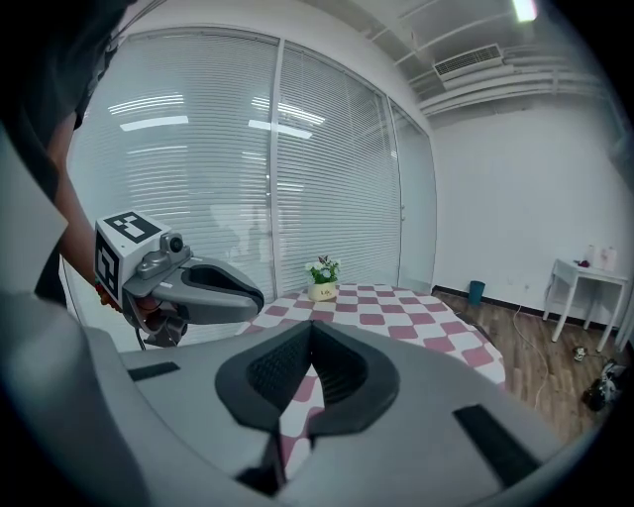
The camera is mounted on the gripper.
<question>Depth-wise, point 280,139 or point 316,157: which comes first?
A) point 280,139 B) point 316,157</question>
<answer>A) point 280,139</answer>
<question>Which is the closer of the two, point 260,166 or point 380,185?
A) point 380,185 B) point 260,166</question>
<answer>B) point 260,166</answer>
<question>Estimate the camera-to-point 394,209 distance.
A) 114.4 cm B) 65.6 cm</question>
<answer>A) 114.4 cm</answer>
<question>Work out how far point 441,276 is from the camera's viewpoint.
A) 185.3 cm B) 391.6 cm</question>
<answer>A) 185.3 cm</answer>
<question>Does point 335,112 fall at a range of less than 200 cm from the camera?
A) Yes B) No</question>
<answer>A) Yes</answer>
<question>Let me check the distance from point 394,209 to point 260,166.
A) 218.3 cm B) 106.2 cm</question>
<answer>B) 106.2 cm</answer>
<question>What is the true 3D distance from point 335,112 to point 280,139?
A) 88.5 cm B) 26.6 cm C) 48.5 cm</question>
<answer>C) 48.5 cm</answer>
